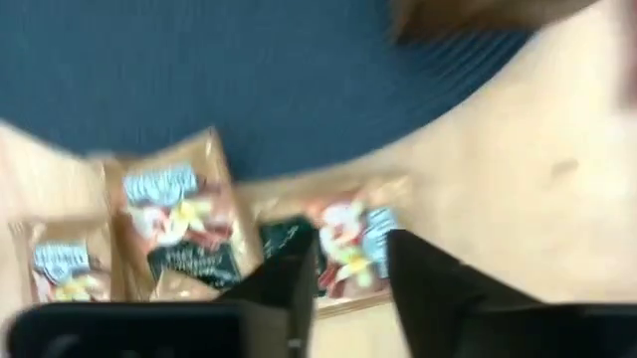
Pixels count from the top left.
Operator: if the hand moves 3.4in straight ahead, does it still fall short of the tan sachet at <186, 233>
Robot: no
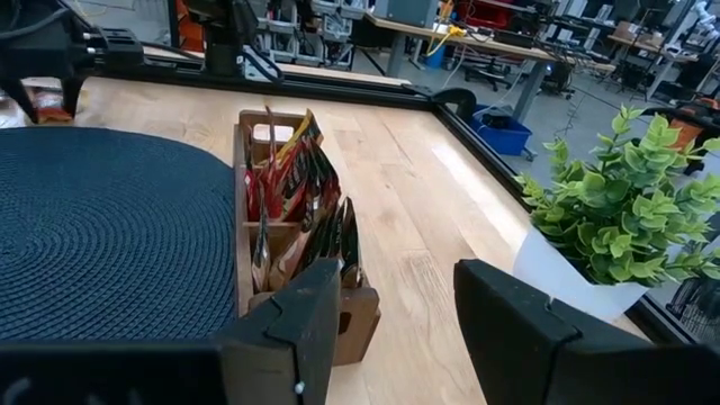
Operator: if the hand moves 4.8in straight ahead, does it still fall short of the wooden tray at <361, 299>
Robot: no
